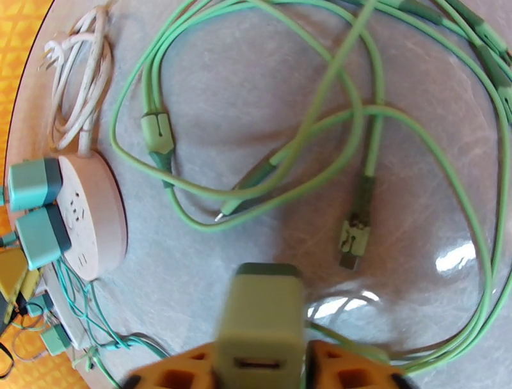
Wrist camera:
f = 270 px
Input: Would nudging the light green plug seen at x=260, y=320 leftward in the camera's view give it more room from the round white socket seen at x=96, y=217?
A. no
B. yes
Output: A
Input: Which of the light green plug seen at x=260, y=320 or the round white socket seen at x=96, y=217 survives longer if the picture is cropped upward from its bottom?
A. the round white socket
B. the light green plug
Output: A
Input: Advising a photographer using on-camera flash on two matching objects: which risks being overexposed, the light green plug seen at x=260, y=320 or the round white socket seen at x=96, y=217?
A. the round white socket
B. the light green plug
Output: B
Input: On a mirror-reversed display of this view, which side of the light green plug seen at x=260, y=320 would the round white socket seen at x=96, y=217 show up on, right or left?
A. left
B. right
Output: B
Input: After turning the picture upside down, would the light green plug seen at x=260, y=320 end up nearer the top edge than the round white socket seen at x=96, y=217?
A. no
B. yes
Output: B
